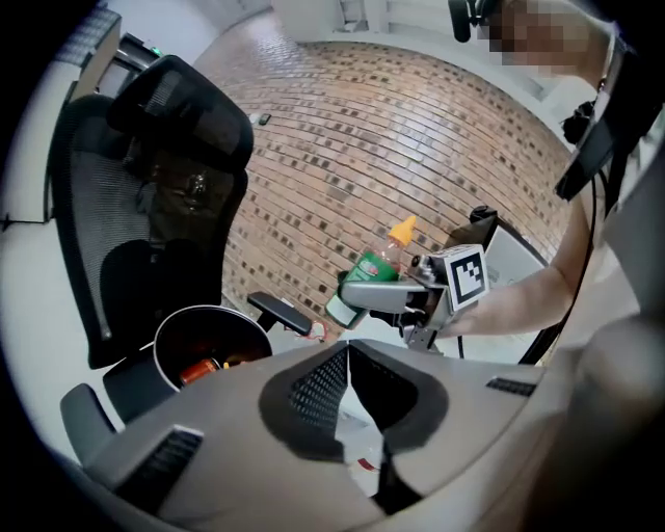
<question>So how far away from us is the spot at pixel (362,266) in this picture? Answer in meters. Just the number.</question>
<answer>0.197</answer>
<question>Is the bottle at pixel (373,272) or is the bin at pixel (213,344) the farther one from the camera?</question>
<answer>bin</answer>
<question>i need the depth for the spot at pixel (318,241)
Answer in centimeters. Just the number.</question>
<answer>81.5</answer>
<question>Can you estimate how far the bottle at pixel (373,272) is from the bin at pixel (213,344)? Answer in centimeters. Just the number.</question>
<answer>43.7</answer>
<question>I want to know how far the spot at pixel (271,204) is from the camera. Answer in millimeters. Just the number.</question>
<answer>860</answer>
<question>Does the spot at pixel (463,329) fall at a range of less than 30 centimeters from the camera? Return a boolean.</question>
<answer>true</answer>
